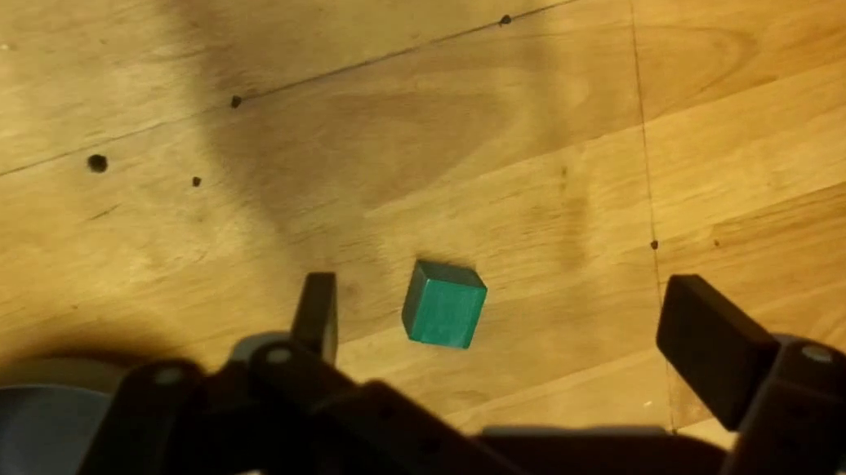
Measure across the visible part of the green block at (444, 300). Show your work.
Real size ~ 4.9 cm
Opposite edges: (434, 344), (453, 263)
Size in pixels = sqrt((453 - 434)**2 + (344 - 263)**2) = 83 px
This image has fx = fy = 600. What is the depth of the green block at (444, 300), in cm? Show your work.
Depth = focal length * real size / size in pixels = 600 * 4.9 / 83 = 35.4 cm
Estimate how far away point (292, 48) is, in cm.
30.7
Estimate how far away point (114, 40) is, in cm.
29.4
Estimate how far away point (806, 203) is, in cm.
37.7
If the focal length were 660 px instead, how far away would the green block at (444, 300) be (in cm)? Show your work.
Depth = focal length * real size / size in pixels = 660 * 4.9 / 83 = 39.0 cm
